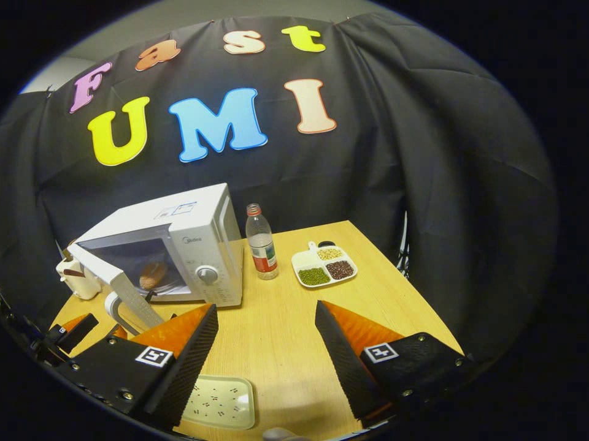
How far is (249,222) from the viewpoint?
1.409 ft

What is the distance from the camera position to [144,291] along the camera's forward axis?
357mm

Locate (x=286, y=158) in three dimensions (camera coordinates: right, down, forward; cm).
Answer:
(-2.5, -26.7, 70.8)

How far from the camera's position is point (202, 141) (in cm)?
62.2

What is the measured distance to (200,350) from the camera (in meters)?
0.083

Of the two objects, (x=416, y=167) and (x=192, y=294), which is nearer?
(x=192, y=294)

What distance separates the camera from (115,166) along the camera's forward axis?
53.0cm

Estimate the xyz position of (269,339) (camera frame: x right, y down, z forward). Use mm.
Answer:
(-38, 258, 308)

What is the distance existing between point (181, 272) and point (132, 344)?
1.136ft

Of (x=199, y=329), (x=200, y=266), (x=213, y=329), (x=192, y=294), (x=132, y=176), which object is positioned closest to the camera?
(x=199, y=329)

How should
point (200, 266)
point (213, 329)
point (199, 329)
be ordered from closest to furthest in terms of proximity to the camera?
point (199, 329)
point (213, 329)
point (200, 266)

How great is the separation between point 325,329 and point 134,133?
0.891 metres

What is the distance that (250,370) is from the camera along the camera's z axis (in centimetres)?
23.7

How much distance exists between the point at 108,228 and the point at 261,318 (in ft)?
1.422

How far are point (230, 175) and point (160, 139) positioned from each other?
1.105ft

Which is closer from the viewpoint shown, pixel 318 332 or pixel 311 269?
pixel 318 332

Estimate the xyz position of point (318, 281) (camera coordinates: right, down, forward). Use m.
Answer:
(0.061, 0.162, 0.443)

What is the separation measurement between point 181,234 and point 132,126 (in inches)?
26.45

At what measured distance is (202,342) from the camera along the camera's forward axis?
8.7 centimetres

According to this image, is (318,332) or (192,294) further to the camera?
(192,294)

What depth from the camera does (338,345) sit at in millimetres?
88

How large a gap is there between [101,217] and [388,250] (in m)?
1.358

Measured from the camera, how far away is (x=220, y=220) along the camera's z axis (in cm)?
35.8
